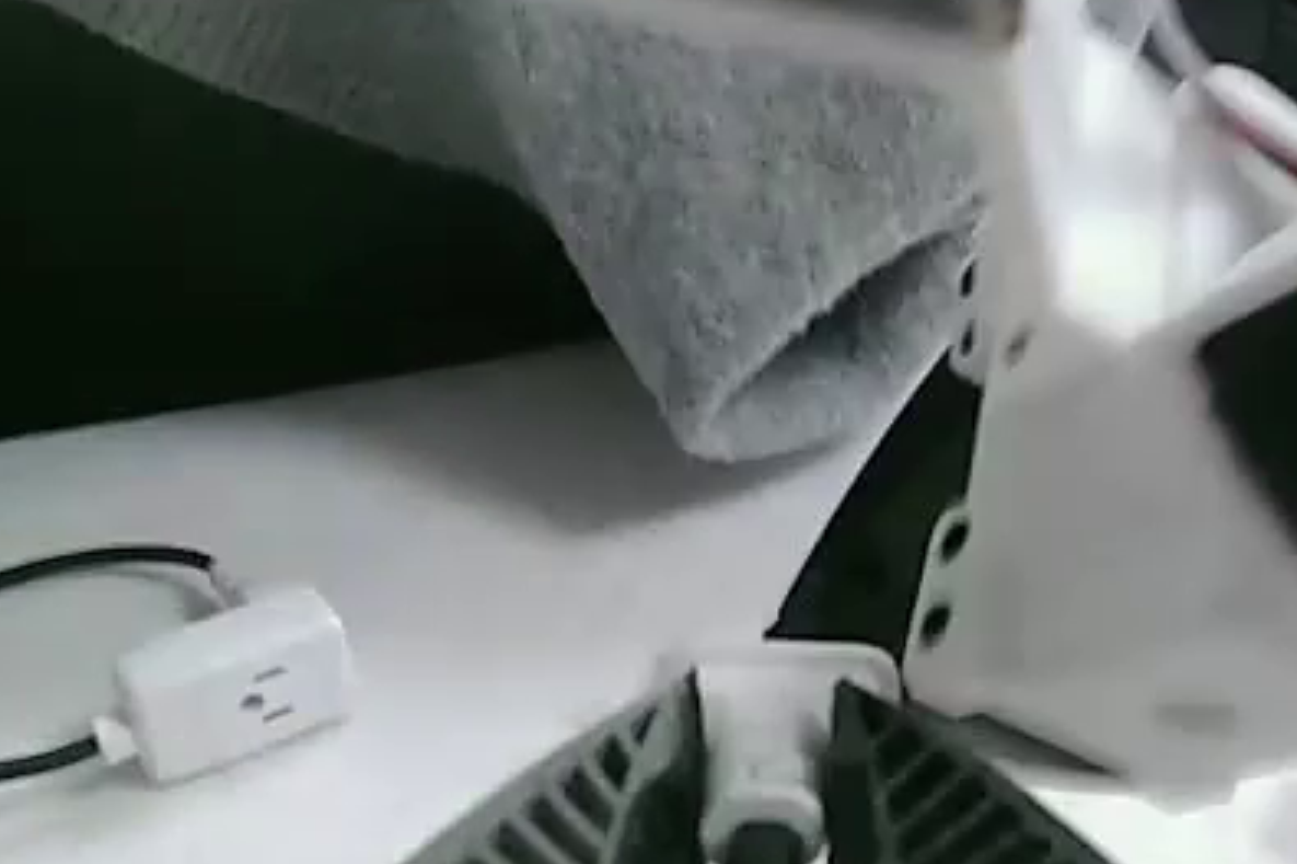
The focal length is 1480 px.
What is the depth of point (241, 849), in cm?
32.7
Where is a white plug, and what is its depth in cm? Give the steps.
Position in the image: (247, 678)
Edges: (197, 622), (248, 753)
Size in pixels = √((248 − 197)² + (753 − 622)²) = 141 px
True size ≈ 3.3 cm
Distance from the camera = focal length × true size / size in pixels = 1480 × 3.3 / 141 = 34.6 cm
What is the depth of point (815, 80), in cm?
39.0
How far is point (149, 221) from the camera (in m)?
0.48
